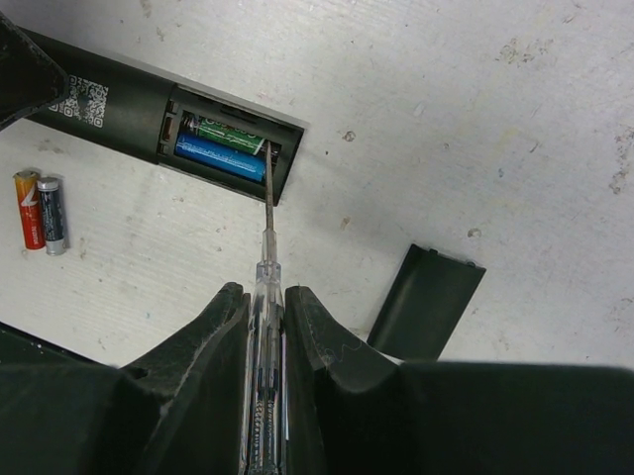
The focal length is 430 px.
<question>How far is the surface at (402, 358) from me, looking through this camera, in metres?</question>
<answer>roughly 0.240 m</answer>
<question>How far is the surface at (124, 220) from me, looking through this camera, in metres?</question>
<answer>roughly 0.223 m</answer>
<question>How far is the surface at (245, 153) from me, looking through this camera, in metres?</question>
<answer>roughly 0.196 m</answer>
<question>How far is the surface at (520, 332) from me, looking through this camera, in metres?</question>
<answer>roughly 0.241 m</answer>
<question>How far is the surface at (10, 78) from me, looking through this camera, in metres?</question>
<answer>roughly 0.149 m</answer>
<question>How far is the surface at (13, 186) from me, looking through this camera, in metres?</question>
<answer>roughly 0.217 m</answer>
